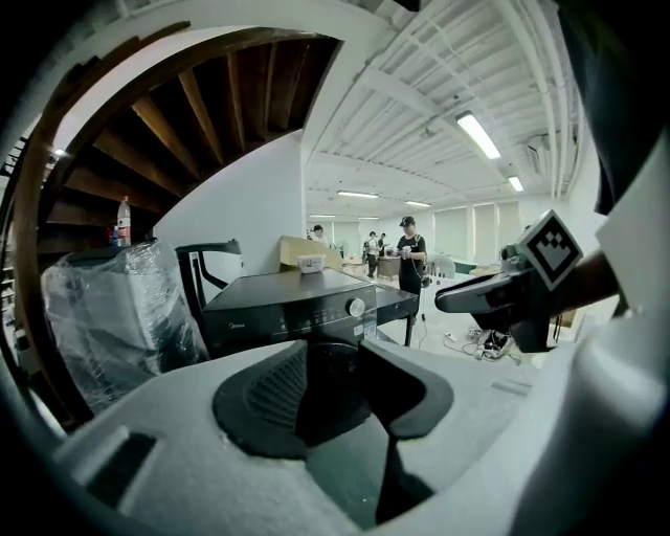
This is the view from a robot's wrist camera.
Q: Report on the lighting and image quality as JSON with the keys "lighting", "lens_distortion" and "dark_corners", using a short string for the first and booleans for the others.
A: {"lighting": "bright ceiling lights in the room, with dark areas under the stairs", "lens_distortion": true, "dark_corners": true}
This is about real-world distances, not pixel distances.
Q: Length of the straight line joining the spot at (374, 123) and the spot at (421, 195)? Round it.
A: ~3.9 m
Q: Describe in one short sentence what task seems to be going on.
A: No clear manipulation task is visible; the gripper is empty and faces a black Midea appliance in a room where people are standing.
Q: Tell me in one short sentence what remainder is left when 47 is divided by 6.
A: Dividing 47 by 6 leaves a remainder of 5.
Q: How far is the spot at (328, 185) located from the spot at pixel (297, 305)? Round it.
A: ~4.3 m
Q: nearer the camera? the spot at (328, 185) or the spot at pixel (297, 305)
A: The spot at pixel (297, 305)
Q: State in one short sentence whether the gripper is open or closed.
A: The gripper appears to be open, with a gap between its black fingers.
